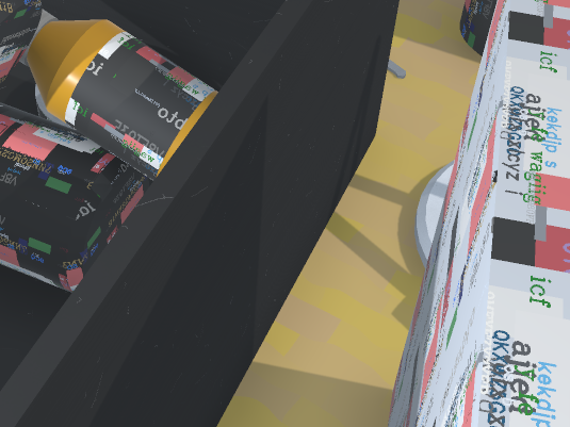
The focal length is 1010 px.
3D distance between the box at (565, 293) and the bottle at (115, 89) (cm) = 32
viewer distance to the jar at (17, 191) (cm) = 53
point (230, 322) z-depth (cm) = 49
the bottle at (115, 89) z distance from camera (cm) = 51
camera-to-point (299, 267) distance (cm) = 60
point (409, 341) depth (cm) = 49
